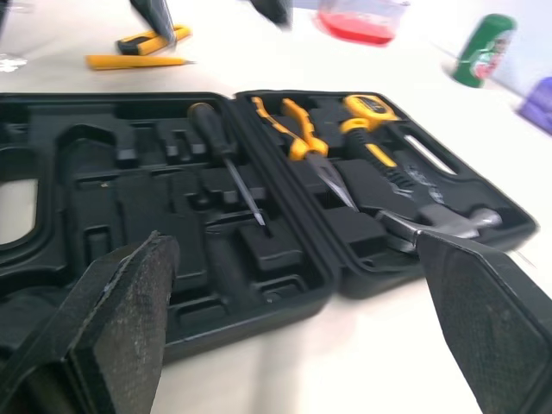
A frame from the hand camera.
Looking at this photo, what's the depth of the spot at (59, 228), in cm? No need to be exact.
19 centimetres, roughly.

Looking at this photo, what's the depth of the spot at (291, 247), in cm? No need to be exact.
21 centimetres, roughly.

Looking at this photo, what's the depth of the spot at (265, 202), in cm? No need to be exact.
24 centimetres, roughly.

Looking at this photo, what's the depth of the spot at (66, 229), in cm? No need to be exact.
19 centimetres, roughly.

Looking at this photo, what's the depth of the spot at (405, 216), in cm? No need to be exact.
25 centimetres, roughly.

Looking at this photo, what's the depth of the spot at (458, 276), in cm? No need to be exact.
8 centimetres, roughly.

